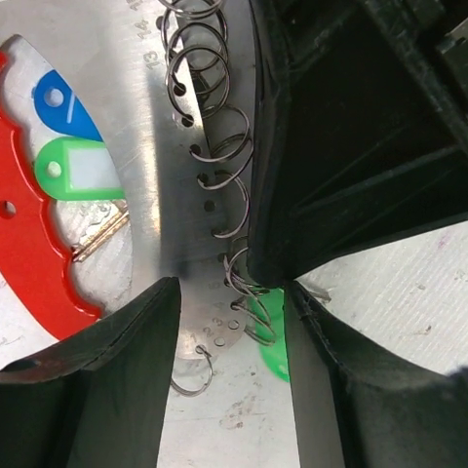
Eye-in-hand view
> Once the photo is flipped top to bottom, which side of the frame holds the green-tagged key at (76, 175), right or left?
Left
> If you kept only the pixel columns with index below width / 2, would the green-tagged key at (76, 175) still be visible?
Yes
